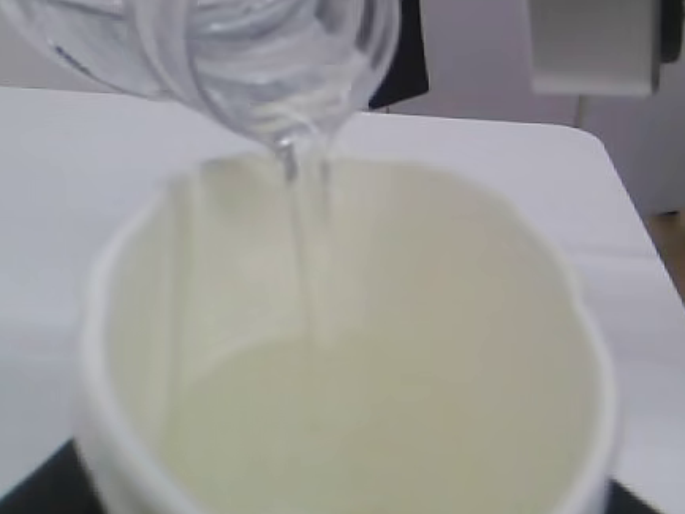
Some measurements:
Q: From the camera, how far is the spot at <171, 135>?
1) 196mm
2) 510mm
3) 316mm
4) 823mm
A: 2
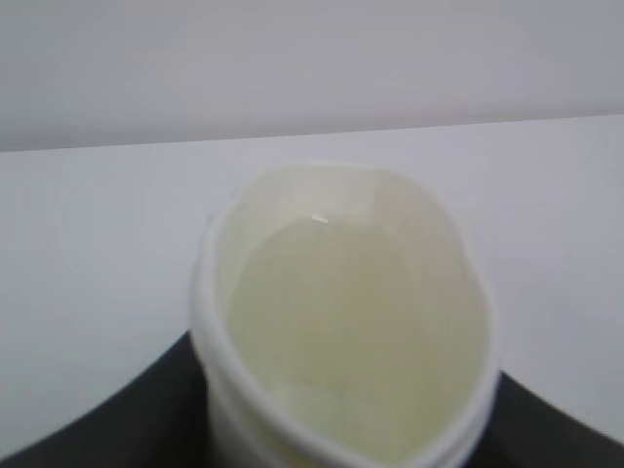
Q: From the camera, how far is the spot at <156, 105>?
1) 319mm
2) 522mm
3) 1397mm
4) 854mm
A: 1
